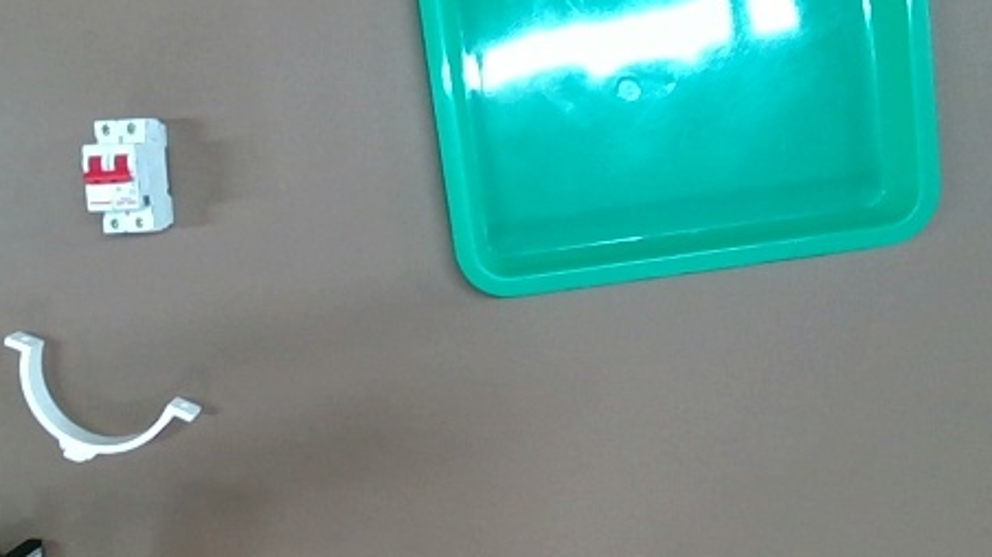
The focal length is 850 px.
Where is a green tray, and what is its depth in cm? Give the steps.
Location: (683, 62)
Edge pixels: (436, 107), (929, 37)
Span in the image = sqrt((929 - 436)^2 + (107 - 37)^2) = 498 px
Physical span ≈ 33.4 cm
Distance = focal length * physical span / span in the image = 850 * 33.4 / 498 = 57.0 cm
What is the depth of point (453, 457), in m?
0.64
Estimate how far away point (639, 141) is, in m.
0.60
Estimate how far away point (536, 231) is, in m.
0.62
